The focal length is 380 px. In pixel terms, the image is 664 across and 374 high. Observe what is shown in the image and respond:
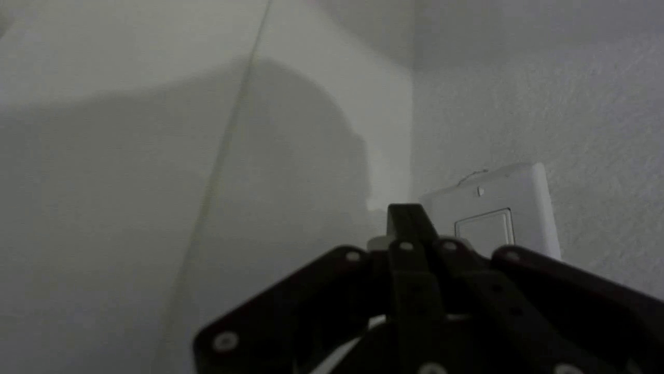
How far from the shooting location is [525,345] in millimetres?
76

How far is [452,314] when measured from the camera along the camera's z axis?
10.7 centimetres

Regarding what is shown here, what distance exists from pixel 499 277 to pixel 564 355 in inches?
1.19

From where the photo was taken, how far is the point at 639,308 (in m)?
0.096

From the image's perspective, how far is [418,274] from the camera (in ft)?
0.342

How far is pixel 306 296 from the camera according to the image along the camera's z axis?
0.100 meters

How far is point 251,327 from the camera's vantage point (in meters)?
0.090

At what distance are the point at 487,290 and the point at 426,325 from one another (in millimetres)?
23

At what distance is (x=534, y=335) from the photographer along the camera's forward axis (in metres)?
0.078

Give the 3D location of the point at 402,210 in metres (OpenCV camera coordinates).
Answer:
(0.029, 0.009, 0.158)

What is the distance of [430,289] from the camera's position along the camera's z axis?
0.318 ft

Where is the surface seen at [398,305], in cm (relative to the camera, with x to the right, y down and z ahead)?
(1.5, 2.8, 9.1)

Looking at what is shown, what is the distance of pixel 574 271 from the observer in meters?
0.111

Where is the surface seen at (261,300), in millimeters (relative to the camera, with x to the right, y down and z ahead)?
(-19, 29, 100)

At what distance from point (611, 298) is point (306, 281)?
8.0 centimetres
